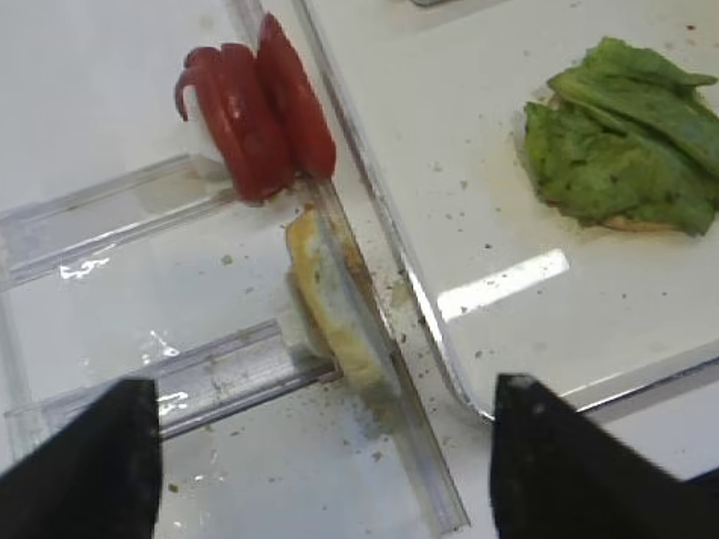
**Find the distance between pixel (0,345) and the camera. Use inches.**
14.0

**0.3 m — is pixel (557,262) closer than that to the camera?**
no

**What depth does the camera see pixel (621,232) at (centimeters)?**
37.1

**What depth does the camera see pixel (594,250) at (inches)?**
14.5

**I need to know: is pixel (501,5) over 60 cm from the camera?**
no

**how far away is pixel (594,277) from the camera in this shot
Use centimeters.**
36.4

